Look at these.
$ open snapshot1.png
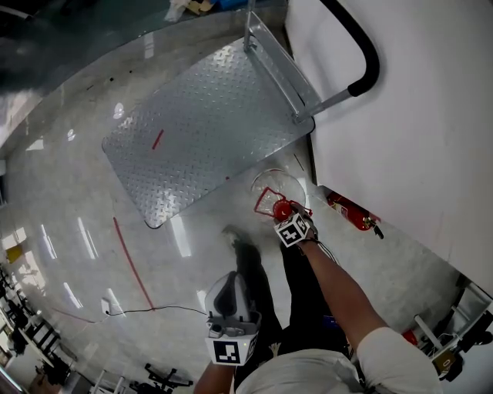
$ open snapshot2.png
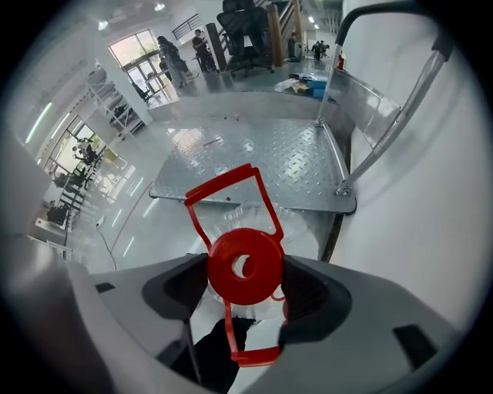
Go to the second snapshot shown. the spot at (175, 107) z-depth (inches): 53.3
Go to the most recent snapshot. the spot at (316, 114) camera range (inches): 27.3
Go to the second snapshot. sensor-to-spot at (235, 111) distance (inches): 41.1
